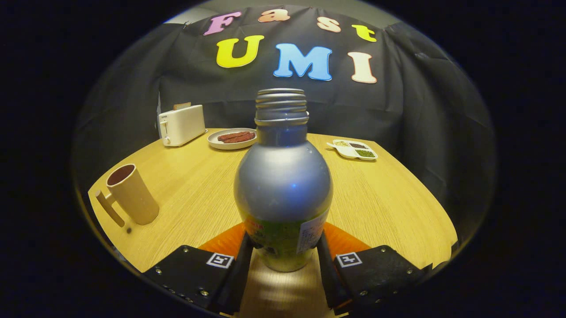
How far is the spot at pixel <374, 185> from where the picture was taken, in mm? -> I'd estimate 297 millimetres.
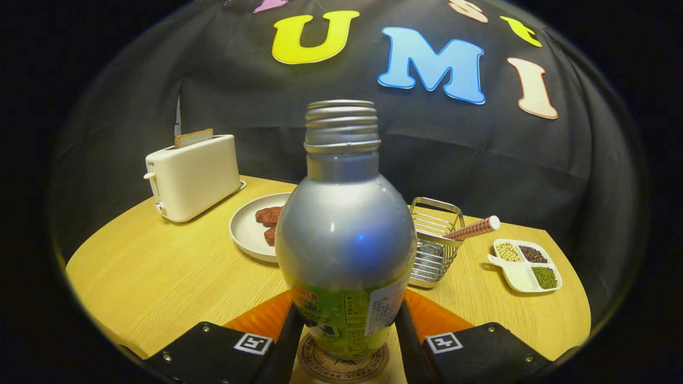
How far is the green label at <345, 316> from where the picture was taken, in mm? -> I'd estimate 76 millimetres.
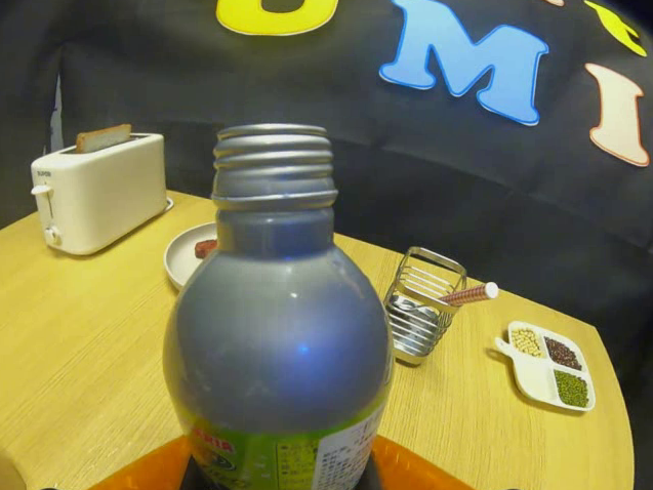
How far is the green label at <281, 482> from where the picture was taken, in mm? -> I'd estimate 71 millimetres.
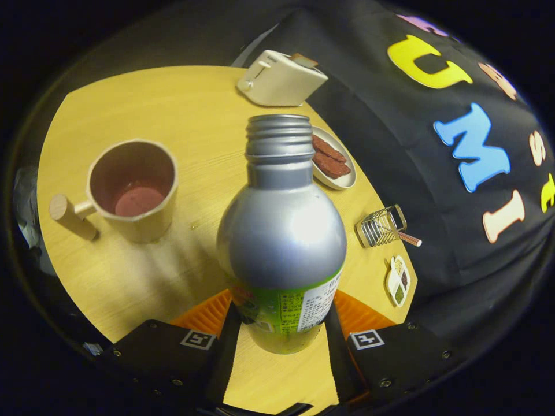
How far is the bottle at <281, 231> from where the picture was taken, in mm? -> I'd estimate 70 millimetres.
